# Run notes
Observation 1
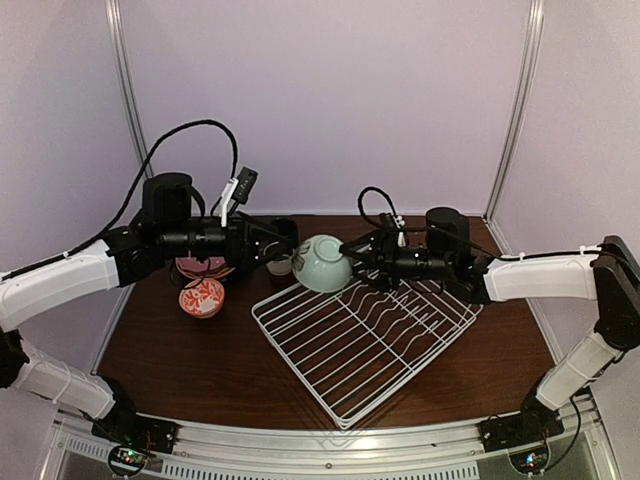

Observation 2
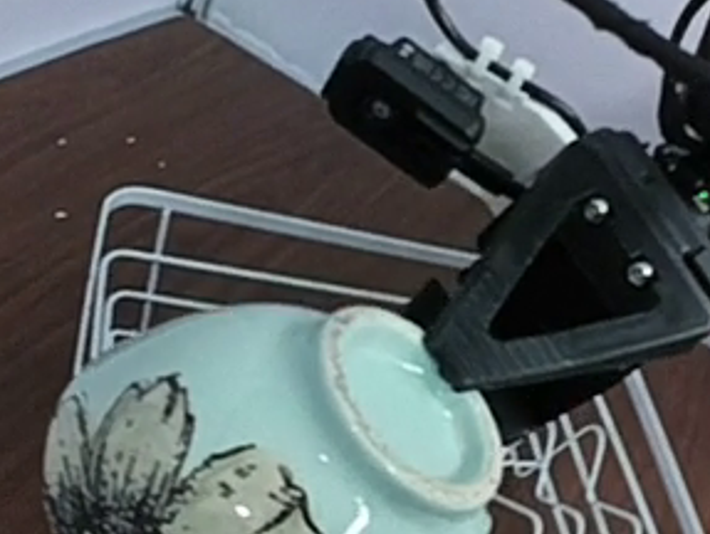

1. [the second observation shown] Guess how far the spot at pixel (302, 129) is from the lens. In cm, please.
75.2
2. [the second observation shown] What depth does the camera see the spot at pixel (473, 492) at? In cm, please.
17.0
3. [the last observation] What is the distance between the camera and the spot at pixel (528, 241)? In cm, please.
21.1
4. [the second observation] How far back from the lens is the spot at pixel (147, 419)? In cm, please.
16.7
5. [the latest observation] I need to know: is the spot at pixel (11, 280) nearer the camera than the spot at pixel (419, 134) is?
No.
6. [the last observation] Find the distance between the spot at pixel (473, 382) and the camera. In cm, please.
19.4
